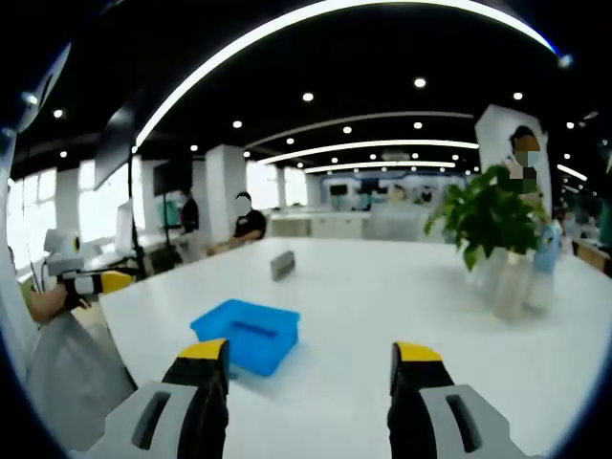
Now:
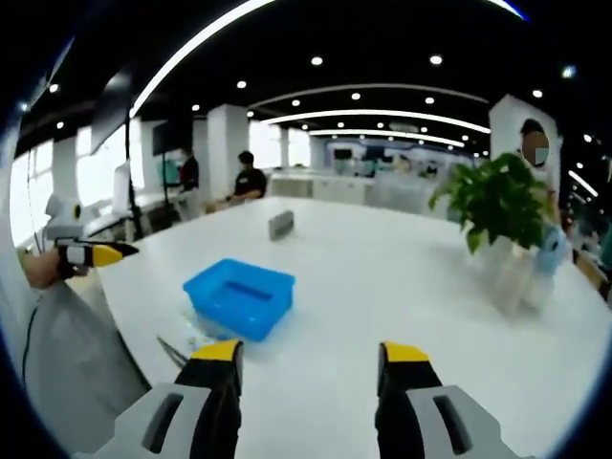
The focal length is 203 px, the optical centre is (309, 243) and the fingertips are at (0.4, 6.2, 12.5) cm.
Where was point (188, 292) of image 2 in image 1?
[196, 330]
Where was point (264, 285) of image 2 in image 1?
[269, 323]
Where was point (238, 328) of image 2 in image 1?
[246, 365]
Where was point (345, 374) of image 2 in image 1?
[353, 401]
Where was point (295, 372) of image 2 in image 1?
[304, 403]
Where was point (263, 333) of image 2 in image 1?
[270, 368]
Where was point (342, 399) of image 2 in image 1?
[352, 425]
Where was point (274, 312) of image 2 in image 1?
[281, 348]
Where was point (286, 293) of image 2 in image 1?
[291, 329]
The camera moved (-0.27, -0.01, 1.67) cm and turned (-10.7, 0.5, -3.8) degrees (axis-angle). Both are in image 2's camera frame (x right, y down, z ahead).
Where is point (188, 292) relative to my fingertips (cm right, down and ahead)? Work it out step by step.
Match in image 1: (196, 330)
Lens distortion: too large to triangulate
Estimated depth: about 28.4 cm
Right of the camera: about -19.7 cm
Down from the camera: about 8.0 cm
From the fingertips = (right, down, depth) - fingertips = (-19.7, 8.0, 28.4) - (0.4, 6.2, 12.5) = (-20.1, 1.8, 15.9) cm
Would closing now pinch that exact spot? no
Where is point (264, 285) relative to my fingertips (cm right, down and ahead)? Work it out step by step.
Match in image 1: (269, 323)
Lens distortion: small
Without the rotation = (269, 323) rotated by (10.7, -0.5, 3.8) degrees = (266, 279)
Disparity in y = 279 - 285 = -6 px, too small to triangulate
Estimated depth: about 36.0 cm
Right of the camera: about -8.2 cm
Down from the camera: about 7.7 cm
From the fingertips = (right, down, depth) - fingertips = (-8.2, 7.7, 36.0) - (0.4, 6.2, 12.5) = (-8.6, 1.5, 23.5) cm
Would closing now pinch that exact spot? no
